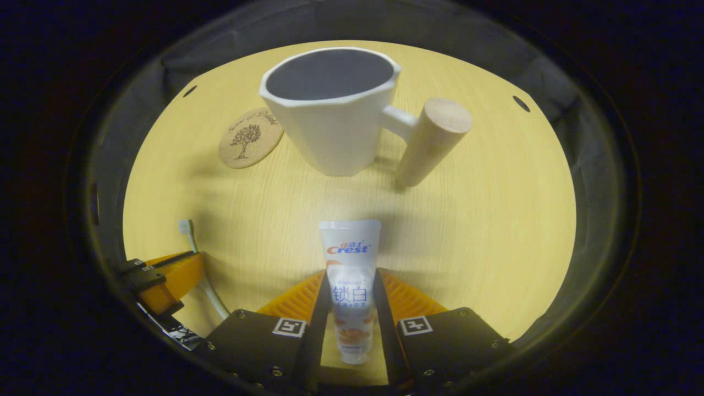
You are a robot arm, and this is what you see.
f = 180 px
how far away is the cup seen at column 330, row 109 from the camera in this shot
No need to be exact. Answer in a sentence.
The depth at the cup seen at column 330, row 109 is 2 in.

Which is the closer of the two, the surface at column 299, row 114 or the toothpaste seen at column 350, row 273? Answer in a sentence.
Comparing the surface at column 299, row 114 and the toothpaste seen at column 350, row 273, the smaller distance from the camera belongs to the surface at column 299, row 114.

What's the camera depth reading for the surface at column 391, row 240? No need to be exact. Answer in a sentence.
From the lens, the surface at column 391, row 240 is about 5 in away.

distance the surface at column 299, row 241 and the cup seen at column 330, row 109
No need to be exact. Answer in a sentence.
The straight-line distance between the surface at column 299, row 241 and the cup seen at column 330, row 109 is 4 in.

